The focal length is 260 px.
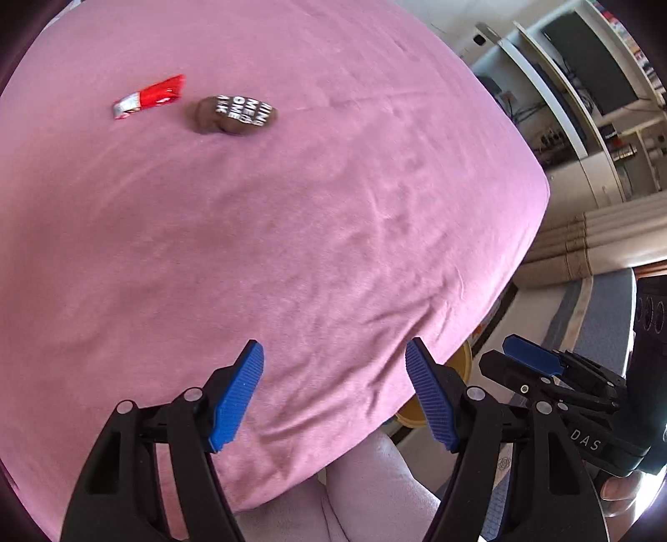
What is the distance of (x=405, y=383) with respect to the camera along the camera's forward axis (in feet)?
0.879

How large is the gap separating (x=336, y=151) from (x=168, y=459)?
15.52 inches

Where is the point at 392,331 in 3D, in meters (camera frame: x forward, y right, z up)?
(0.266, 0.063, -0.055)

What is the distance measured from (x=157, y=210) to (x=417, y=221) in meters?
0.293

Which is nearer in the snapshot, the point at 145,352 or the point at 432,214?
the point at 145,352

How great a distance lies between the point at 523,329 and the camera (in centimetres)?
79.0

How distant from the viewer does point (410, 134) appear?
1.034 ft

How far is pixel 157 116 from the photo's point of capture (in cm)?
21.1

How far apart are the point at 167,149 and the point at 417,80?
1.363 feet

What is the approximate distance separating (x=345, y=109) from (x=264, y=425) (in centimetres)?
38.2

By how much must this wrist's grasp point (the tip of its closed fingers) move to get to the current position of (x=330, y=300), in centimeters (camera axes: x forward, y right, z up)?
(12.3, -0.3, 1.4)

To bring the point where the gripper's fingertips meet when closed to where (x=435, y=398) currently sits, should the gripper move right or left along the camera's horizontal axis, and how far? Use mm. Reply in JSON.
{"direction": "right", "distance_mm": 37}

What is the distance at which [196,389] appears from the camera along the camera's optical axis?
7.5 cm

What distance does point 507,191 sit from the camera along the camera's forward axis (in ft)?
1.181

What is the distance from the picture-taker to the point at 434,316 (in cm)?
28.1

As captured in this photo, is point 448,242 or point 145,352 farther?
point 448,242

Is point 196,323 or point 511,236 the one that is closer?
point 196,323

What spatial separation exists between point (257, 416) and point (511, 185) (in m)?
0.527

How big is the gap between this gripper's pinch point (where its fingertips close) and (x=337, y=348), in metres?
0.123

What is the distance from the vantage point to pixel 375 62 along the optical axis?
0.318 metres

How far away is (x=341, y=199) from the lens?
10.67 inches

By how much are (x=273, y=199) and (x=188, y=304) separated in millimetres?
133

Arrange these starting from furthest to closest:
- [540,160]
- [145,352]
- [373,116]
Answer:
[540,160]
[373,116]
[145,352]

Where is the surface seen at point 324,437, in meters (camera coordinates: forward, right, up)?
(0.226, -0.009, -0.161)

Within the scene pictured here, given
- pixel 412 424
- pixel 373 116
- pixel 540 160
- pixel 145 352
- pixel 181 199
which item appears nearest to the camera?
pixel 145 352

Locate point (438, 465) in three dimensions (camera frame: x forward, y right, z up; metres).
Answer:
(0.561, 0.307, -0.543)

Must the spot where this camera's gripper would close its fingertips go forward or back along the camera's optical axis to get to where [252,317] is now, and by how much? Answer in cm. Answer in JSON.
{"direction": "forward", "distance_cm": 9.8}
